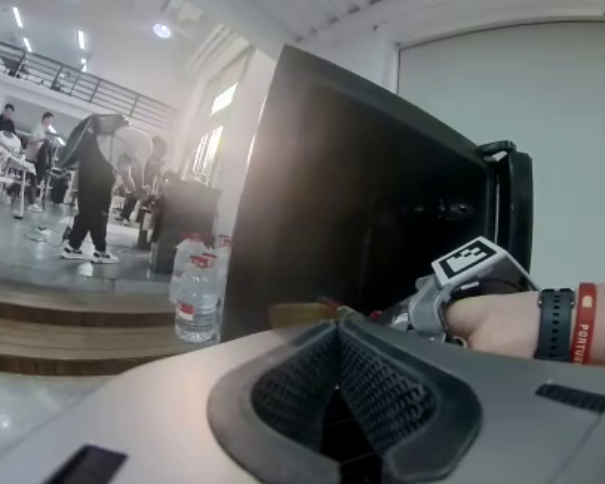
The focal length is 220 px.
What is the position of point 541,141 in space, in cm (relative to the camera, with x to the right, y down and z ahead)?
(150.2, -59.9, 84.4)

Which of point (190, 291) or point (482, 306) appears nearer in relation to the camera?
point (482, 306)

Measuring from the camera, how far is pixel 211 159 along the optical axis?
383.0 centimetres

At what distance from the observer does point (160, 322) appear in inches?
62.50

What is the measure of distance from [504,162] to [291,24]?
3214 mm

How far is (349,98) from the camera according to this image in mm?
231

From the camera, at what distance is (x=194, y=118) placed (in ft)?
13.226

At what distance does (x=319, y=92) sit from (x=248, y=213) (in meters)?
0.157

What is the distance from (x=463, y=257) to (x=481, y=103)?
1777mm

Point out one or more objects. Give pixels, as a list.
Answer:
- water bottle (197, 288)

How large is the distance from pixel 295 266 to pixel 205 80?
16.917ft

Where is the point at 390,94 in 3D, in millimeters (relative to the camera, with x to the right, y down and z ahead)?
(113, -197, 244)

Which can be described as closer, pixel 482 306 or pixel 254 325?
pixel 482 306

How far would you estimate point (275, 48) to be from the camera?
90.54 inches

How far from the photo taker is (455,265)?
0.198m

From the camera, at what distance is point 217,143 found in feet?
12.459

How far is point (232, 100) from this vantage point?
144.29 inches

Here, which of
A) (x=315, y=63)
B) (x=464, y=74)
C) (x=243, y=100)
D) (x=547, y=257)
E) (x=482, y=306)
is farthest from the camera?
(x=243, y=100)
